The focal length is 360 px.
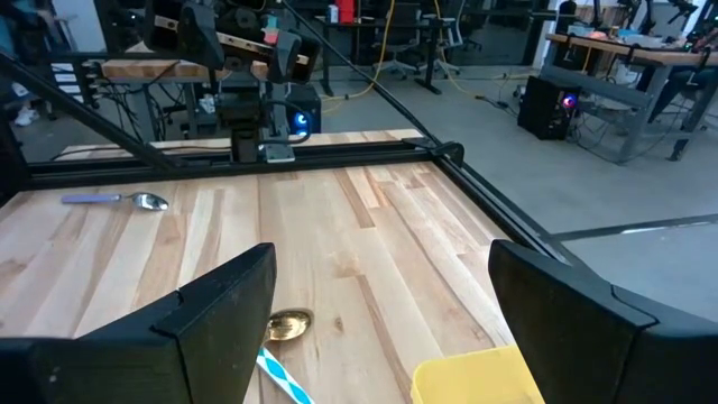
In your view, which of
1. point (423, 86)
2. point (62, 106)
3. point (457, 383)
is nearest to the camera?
point (457, 383)

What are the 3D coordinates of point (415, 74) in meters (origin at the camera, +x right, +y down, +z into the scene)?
(0.819, -1.766, 5.112)

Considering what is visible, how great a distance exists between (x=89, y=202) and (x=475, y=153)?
9.435 ft

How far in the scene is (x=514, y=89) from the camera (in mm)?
4763

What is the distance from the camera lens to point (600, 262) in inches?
75.28

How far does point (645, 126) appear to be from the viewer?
307.5cm

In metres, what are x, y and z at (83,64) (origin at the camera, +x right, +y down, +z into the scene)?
(-1.099, -0.547, 1.453)

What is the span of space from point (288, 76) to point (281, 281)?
247mm

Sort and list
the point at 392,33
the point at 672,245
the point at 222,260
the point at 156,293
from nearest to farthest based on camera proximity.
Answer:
the point at 156,293 → the point at 222,260 → the point at 672,245 → the point at 392,33

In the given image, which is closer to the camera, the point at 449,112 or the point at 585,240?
the point at 585,240

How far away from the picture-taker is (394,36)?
14.733 ft

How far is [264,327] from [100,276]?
0.434 meters

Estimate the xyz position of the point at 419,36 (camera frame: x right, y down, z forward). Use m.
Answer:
(0.783, -2.079, 4.609)

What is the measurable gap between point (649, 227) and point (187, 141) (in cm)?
259.7

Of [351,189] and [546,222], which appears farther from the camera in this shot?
[546,222]

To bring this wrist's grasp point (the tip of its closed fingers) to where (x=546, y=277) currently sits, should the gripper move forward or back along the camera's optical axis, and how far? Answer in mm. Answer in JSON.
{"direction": "back", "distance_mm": 23}

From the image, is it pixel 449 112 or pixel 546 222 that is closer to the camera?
pixel 546 222

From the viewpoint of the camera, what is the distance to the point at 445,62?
5.033 metres

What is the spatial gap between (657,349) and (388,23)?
4.500 m

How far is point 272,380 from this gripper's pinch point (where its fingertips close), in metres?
0.274

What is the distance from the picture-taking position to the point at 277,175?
67.1 cm

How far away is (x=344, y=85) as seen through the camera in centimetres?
458.7

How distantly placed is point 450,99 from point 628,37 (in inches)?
74.12

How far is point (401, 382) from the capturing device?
1.089ft

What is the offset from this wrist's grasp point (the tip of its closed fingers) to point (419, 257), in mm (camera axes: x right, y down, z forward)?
(72, 57, 377)

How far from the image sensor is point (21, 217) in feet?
1.708

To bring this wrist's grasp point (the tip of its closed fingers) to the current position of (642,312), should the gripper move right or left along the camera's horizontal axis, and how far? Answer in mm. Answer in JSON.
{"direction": "right", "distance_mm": 42}
